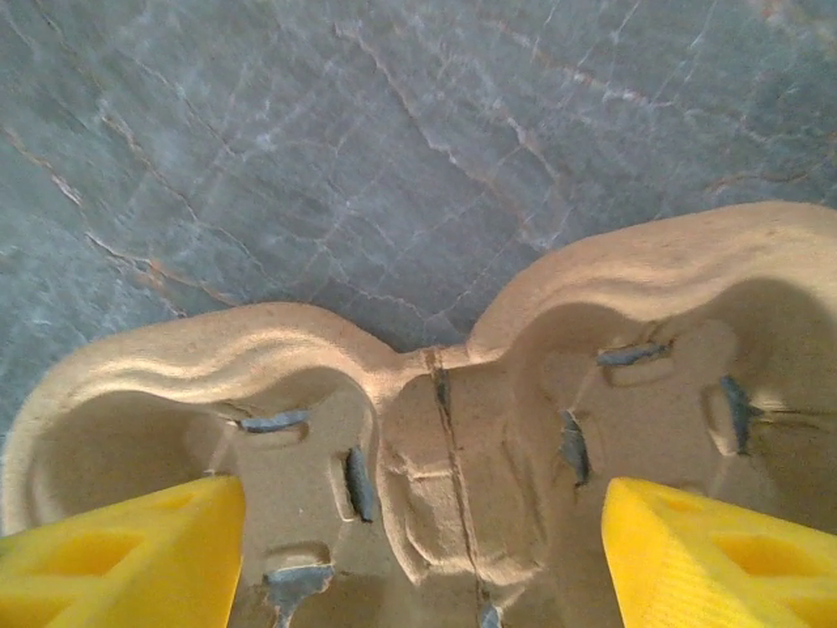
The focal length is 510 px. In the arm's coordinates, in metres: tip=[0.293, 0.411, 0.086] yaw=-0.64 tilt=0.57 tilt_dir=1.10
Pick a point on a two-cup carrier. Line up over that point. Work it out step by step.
Two-cup carrier: at (432, 393)
Where the gripper would land: (435, 478)
Offset right in the picture ≈ -0.001 m
Offset up in the picture ≈ 0.018 m
Picture right, in the arm's axes = (cos(yaw), sin(yaw)) = (cos(-0.64), sin(-0.64)) = (0.802, -0.597)
Picture up, in the arm's axes = (-sin(yaw), cos(yaw)) = (0.597, 0.802)
Move = offset right * picture right + offset up * picture up = -0.001 * (0.802, -0.597) + 0.018 * (0.597, 0.802) = (0.010, 0.015) m
Target = tip + move = (0.293, 0.411) + (0.010, 0.015) = (0.303, 0.426) m
Length of the move = sqrt(0.010^2 + 0.015^2) = 0.018 m
Lined up to begin with (within 0.02 m)? 0.018 < 0.02, so yes
